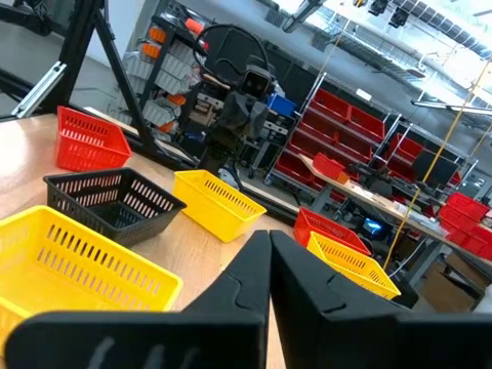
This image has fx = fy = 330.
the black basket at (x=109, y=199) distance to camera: 46.7 cm
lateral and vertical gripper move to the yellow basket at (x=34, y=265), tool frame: Left by 19.5 cm, down by 11.8 cm
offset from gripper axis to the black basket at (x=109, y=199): Left by 19.0 cm, down by 12.6 cm
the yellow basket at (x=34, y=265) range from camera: 30.1 cm
